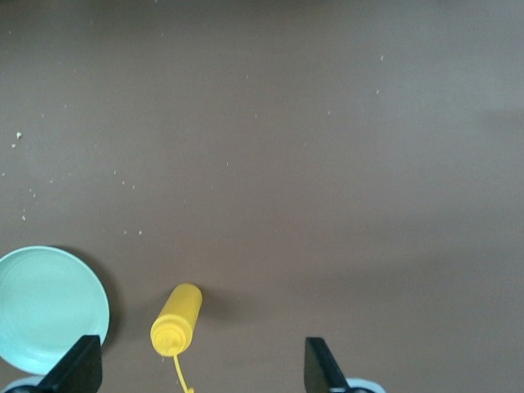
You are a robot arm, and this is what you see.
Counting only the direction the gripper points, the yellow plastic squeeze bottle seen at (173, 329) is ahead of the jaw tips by 0.229 metres.
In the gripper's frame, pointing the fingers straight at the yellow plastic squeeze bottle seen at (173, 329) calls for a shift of 0.050 metres to the left and 0.095 metres down.
